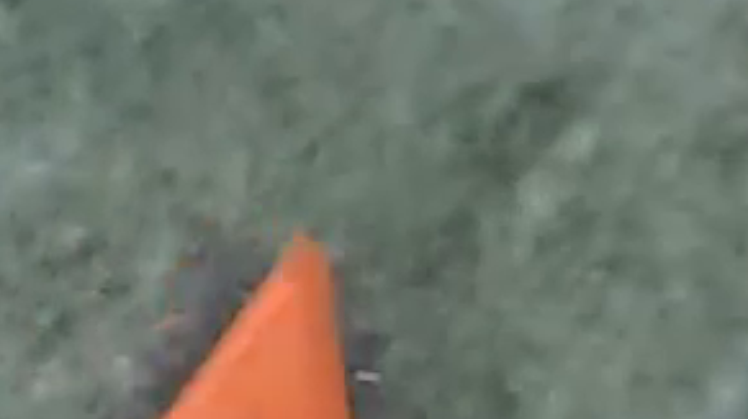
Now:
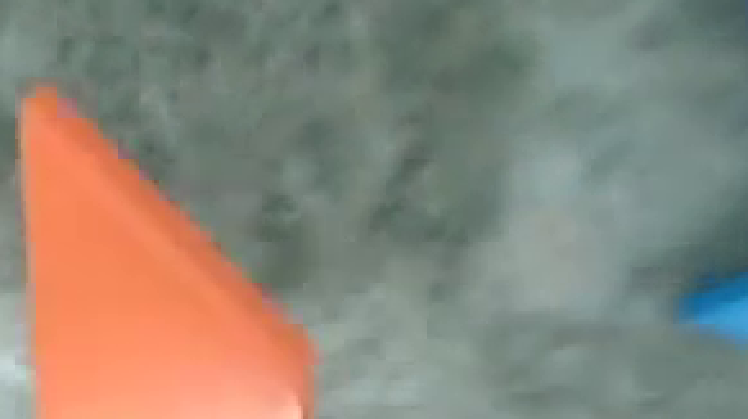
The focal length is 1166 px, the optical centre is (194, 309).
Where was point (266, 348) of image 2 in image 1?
moved
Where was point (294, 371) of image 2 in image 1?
moved
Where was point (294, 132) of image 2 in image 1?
out of view
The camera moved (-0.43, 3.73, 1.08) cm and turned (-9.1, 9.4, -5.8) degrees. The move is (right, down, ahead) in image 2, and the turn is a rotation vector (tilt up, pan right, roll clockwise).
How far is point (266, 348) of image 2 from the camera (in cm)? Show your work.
Same point in image 1: it moved, so can't triangulate
Estimated depth ≈ 10.5 cm
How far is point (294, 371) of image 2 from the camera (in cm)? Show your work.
Same point in image 1: it moved, so can't triangulate
Estimated depth ≈ 10.6 cm
